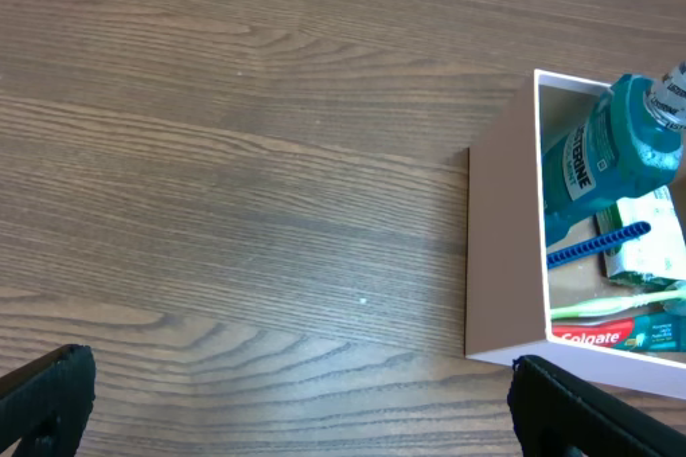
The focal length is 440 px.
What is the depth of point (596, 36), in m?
0.463
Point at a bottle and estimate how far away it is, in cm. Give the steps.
Pixel: (614, 160)
Endpoints: (596, 105), (670, 179)
Span in pixels = sqrt((670 - 596)^2 + (179 - 105)^2) = 105 px
Actual span ≈ 6.3 cm
Depth = focal length * actual span / span in pixels = 440 * 6.3 / 105 = 26.4 cm
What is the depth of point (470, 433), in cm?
30.1
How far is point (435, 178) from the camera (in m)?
0.377
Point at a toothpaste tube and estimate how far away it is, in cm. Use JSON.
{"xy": [650, 331], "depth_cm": 32.7}
